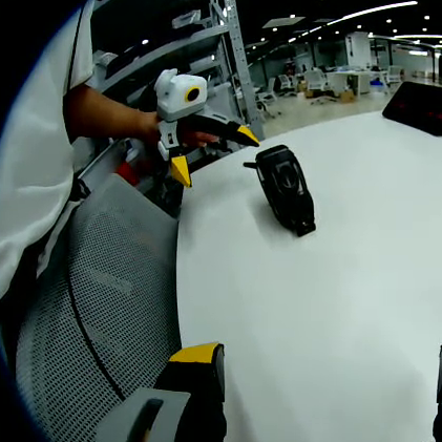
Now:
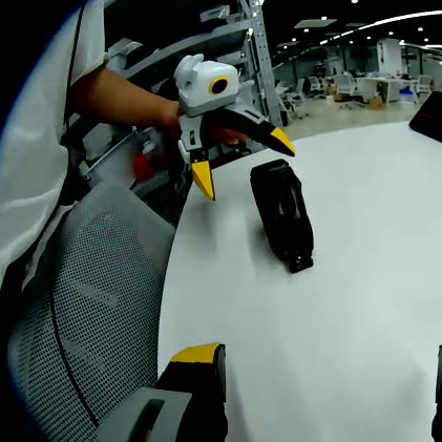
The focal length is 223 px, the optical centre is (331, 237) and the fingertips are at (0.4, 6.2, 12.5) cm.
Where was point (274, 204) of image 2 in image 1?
[280, 179]
